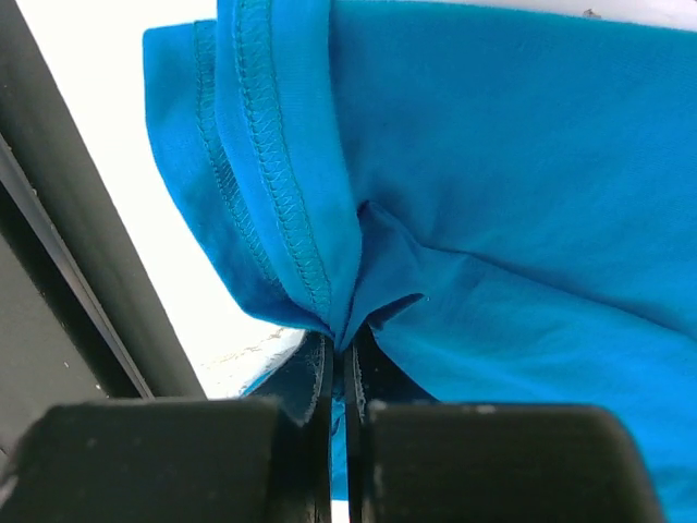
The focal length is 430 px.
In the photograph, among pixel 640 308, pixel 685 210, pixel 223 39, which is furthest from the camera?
pixel 640 308

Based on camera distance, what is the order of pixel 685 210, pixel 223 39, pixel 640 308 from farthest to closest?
1. pixel 640 308
2. pixel 685 210
3. pixel 223 39

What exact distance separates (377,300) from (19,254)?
0.398ft

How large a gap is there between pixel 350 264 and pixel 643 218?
0.090m

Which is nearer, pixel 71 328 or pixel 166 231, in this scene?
pixel 166 231

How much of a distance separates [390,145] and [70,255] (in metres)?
0.113

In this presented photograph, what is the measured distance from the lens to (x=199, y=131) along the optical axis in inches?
4.30

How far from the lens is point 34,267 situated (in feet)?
0.476

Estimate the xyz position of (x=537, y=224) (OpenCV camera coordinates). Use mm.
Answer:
(58, -11, 129)

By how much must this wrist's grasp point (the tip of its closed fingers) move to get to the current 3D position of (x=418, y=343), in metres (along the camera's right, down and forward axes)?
(0.027, 0.008, 0.001)

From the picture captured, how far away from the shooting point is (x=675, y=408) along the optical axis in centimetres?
16.9

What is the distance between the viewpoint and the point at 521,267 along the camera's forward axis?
0.456 ft

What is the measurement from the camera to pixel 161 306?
155 mm

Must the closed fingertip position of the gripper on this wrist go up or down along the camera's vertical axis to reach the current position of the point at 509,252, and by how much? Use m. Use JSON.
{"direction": "up", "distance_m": 0.024}

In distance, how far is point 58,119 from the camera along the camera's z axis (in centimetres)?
11.9

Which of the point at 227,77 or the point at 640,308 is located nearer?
the point at 227,77

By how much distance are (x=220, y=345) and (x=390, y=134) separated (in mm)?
101

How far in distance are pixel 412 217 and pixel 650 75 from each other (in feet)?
0.230

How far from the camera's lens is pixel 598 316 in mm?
145

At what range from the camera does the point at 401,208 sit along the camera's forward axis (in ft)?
0.420

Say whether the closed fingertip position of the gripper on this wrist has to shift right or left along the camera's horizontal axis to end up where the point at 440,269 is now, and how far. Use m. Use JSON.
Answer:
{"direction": "right", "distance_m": 0.032}

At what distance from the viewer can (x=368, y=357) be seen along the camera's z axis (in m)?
0.099

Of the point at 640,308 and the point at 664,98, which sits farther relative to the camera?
the point at 640,308

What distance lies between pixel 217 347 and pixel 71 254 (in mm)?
59

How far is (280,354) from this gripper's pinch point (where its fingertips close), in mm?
31

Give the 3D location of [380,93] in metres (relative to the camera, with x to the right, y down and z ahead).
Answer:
(0.009, -0.044, 0.111)

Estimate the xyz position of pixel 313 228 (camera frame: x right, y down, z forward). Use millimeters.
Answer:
(-9, -9, 112)
